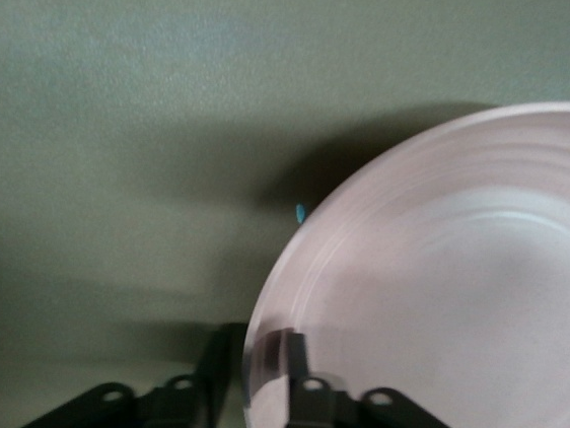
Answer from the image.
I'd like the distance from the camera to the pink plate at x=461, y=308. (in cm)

Close to 15.5 cm.

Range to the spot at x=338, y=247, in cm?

About 14.4 cm from the camera.

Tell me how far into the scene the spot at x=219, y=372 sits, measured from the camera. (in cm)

The spot at x=219, y=372 sits about 14.5 cm away.

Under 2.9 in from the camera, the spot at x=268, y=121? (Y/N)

N.

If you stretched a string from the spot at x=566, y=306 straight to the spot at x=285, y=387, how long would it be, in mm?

Best guess: 117 mm.

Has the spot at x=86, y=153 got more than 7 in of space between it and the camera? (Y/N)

N.

